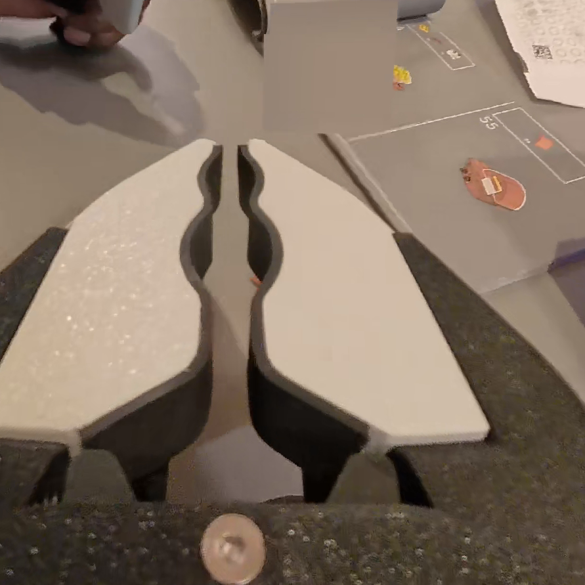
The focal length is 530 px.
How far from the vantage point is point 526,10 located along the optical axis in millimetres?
345

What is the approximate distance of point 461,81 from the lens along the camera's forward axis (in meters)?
0.307

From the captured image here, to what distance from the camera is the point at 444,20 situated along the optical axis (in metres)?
0.346

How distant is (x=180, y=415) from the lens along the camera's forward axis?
7.5 cm

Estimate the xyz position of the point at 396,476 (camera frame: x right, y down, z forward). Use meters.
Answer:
(0.011, 0.020, 0.068)

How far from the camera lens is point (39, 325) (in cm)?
7.5

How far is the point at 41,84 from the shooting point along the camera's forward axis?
0.822 ft

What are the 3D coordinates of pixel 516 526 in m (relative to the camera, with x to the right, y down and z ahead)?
(0.023, 0.023, 0.065)

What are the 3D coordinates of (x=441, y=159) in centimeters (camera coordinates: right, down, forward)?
(7.4, -7.0, 26.8)

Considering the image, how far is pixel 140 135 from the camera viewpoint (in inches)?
9.63

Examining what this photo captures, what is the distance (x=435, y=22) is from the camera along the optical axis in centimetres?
34.0

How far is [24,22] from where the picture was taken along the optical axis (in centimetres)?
27.6
